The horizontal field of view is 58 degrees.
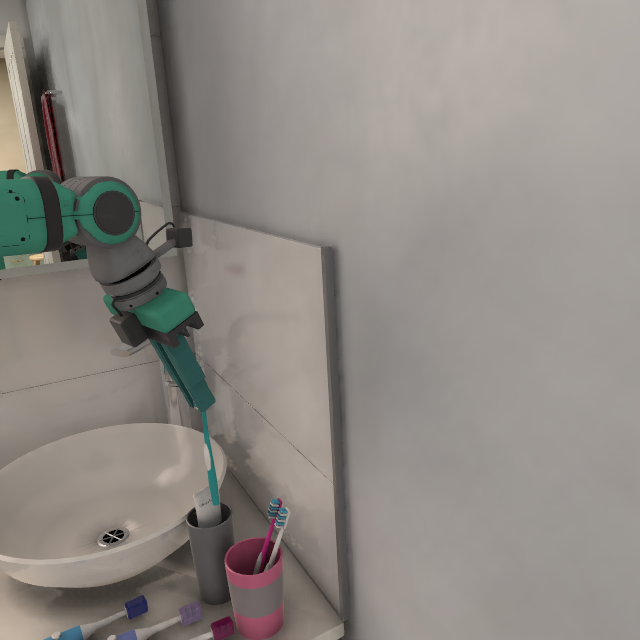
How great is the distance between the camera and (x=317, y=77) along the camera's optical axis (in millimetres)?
633

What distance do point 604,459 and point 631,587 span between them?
0.288 ft

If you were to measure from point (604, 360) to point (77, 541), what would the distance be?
3.057ft

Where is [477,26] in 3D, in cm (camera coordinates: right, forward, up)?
(11.4, 42.0, 21.3)

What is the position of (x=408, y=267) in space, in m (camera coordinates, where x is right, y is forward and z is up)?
(0.084, 0.548, 0.050)

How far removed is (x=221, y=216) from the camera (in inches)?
39.49

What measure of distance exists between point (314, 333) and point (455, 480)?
10.56 inches

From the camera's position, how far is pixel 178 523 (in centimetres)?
84.3

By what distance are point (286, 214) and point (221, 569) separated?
51.8cm

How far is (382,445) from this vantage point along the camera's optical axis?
653 mm

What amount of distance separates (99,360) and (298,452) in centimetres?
56.4

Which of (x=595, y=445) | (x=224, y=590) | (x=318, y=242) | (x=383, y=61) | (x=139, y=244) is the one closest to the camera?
(x=595, y=445)

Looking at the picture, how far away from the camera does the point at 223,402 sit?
1170mm

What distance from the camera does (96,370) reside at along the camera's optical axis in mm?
1209

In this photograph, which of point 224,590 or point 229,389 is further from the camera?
point 229,389

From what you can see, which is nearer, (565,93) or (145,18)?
(565,93)

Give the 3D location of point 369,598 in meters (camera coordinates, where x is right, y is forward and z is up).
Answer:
(0.064, 0.755, -0.363)

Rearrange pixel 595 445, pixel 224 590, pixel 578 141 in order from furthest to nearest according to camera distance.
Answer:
pixel 224 590 → pixel 595 445 → pixel 578 141

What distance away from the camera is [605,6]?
333mm

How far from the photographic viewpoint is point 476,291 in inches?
18.56

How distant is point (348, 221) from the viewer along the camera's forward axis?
0.630 m

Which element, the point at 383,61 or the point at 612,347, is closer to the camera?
the point at 612,347

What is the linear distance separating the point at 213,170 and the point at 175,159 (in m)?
0.235
